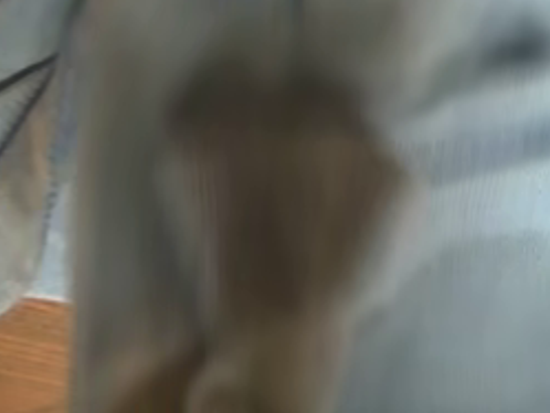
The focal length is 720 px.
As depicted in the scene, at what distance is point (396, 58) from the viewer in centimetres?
12.1

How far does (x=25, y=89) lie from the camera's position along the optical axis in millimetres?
118

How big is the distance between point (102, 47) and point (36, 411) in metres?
0.13

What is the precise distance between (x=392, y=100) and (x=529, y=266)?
5.5 cm

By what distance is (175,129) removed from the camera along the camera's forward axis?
124 mm

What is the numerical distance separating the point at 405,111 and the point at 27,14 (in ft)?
0.21

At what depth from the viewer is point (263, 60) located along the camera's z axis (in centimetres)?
12.0

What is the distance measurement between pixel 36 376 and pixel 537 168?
13.6cm

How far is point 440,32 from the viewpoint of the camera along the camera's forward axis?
119 mm

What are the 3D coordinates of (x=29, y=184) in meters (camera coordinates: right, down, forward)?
(-0.045, -0.004, 0.128)

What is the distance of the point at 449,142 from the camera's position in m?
0.13

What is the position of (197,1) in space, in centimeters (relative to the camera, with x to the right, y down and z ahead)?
(-1.2, -3.2, 11.3)

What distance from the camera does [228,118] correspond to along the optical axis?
124 mm

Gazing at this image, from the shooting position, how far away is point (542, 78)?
0.412 ft

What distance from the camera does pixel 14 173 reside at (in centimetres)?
12.6

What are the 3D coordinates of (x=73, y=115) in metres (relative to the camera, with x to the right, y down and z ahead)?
(-0.035, -0.015, 0.123)
